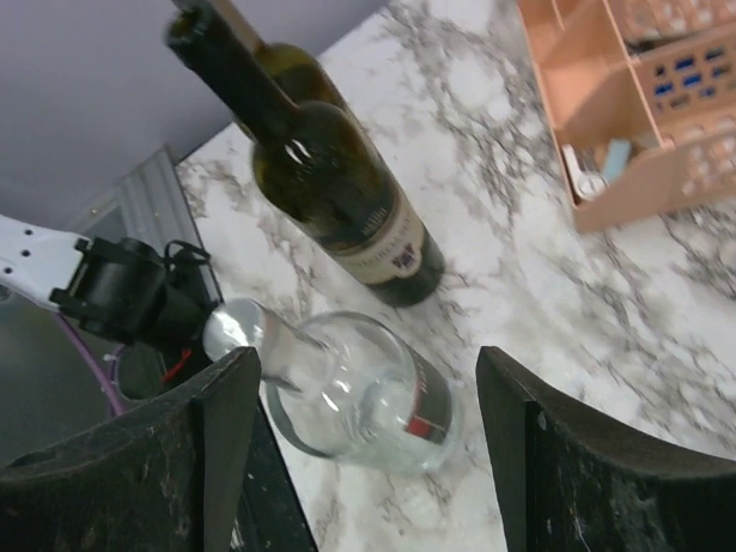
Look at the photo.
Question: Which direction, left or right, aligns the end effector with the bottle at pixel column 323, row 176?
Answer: The side of the gripper that the bottle at pixel column 323, row 176 is on is the left.

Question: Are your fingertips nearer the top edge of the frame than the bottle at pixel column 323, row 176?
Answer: No.

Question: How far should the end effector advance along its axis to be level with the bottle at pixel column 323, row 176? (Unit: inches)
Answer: Looking down the gripper's axis, the fingertips are behind the bottle at pixel column 323, row 176 by 6.8 inches.

